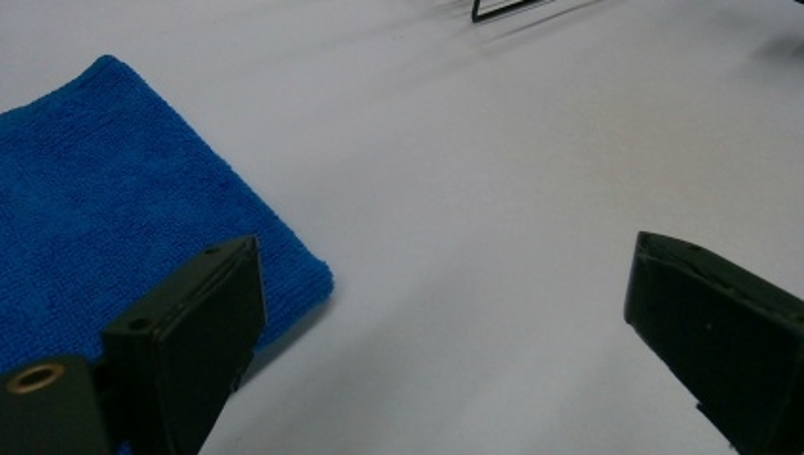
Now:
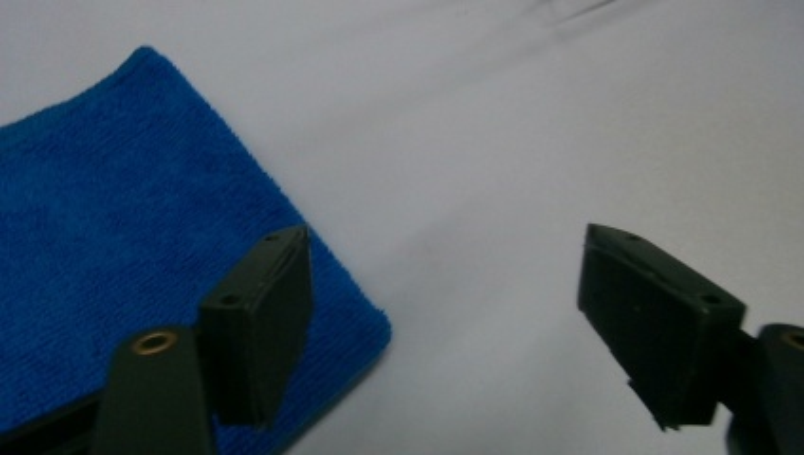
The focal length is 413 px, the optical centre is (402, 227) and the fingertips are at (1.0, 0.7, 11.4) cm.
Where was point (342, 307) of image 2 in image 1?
[286, 256]
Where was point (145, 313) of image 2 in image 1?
[100, 272]
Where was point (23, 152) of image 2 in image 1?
out of view
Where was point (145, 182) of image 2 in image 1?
[104, 168]
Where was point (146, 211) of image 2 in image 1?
[105, 190]
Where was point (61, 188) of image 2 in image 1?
[23, 174]
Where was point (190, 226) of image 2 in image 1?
[146, 201]
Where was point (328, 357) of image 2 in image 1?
[272, 296]
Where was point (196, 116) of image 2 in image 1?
[154, 111]
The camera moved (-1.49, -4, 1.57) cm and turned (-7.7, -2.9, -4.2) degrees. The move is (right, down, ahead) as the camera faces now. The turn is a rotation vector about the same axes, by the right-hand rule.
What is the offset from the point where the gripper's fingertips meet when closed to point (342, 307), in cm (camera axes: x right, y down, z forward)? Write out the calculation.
In image 1: (286, 256)
Lens distortion: small
Without the rotation = (286, 256) rotated by (7.7, 2.9, 4.2) degrees = (308, 193)
Disparity in y = 193 − 307 = -114 px
Pixels from centre = 193 − 227 = -34 px
Depth = (focal length × move down − pixels from centre × move ahead) ÷ disparity = (413 × (-4) − (-34) × 1.57) ÷ (-114) = (-1652 − (-53.38)) ÷ (-114) = -1598.62 ÷ (-114) = 14.0 cm
Right of the camera = (x − centre x) × depth ÷ focal length = (342 − 402) × 14.0 ÷ 413 = -2.0 cm
Down from the camera = (y − centre y) × depth ÷ focal length = (307 − 227) × 14.0 ÷ 413 = 2.7 cm
From the fingertips = (right, down, depth) − fingertips = (-2.0, 2.7, 14.0) − (1.0, 0.7, 11.4) = (-3.0, 2.0, 2.6) cm
Between the fingers? no
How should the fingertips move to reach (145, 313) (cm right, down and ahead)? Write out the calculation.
In image 1: (100, 272)
Lens distortion: small
Without the rotation = (100, 272) rotated by (7.7, 2.9, 4.2) degrees = (131, 195)
Disparity in y = 195 − 313 = -118 px
Pixels from centre = 195 − 227 = -32 px
Depth = (focal length × move down − pixels from centre × move ahead) ÷ disparity = (413 × (-4) − (-32) × 1.57) ÷ (-118) = (-1652 − (-50.24)) ÷ (-118) = -1601.76 ÷ (-118) = 13.6 cm
Right of the camera ≈ -8.6 cm
Down from the camera ≈ 2.9 cm
From the fingertips = (right, down, depth) − fingertips = (-8.6, 2.9, 13.6) − (1.0, 0.7, 11.4) = (-9.6, 2.2, 2.2) cm
Between the fingers? no
